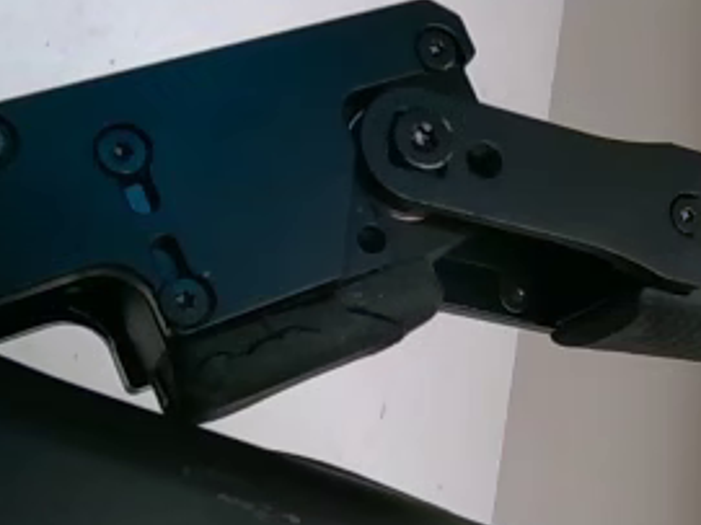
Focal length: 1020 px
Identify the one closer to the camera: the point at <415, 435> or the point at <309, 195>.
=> point at <309, 195>
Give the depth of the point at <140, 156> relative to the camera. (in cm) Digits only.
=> 8.3
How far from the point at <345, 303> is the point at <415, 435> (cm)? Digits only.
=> 45.2
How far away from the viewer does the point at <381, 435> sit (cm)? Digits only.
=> 49.5
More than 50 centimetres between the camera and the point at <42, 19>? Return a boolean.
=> false
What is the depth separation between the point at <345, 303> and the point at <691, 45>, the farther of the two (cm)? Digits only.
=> 78.1
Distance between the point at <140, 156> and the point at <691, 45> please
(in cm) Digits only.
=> 86.8
